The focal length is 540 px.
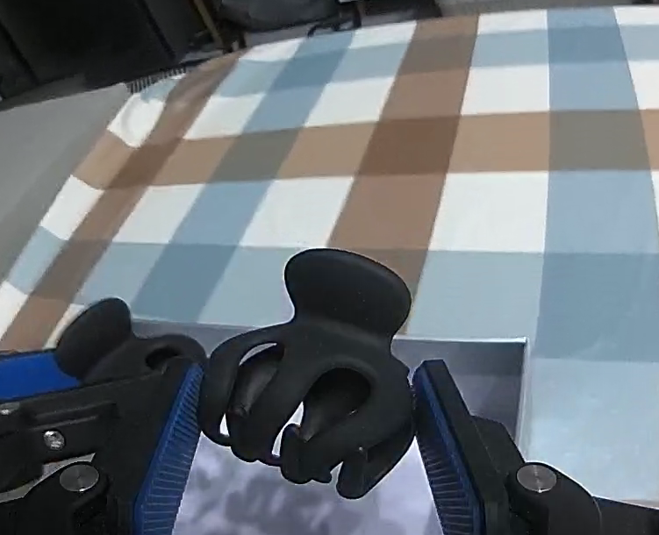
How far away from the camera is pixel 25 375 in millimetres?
167

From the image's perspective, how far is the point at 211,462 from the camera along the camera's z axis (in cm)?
24.6

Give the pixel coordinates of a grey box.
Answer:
(465,383)

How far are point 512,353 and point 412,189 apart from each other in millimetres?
173

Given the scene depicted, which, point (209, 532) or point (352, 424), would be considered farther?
point (209, 532)

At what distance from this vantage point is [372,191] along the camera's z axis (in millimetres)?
338

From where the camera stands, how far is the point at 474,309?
0.257 m

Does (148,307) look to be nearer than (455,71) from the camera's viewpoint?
Yes

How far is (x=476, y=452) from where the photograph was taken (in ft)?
0.284

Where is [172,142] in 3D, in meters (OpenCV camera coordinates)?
(-0.145, -0.115, 0.477)

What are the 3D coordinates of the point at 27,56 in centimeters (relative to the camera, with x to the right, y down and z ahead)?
(-137.6, -94.6, 205.1)

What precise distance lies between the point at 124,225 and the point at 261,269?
156 mm

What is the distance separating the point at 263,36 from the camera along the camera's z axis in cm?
169.0

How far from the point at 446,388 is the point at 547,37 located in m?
0.388

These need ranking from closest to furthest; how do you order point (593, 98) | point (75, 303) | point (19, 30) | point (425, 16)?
point (593, 98), point (75, 303), point (425, 16), point (19, 30)

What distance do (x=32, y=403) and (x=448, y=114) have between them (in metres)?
0.327

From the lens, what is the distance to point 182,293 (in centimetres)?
33.6

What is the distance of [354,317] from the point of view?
12.2 centimetres
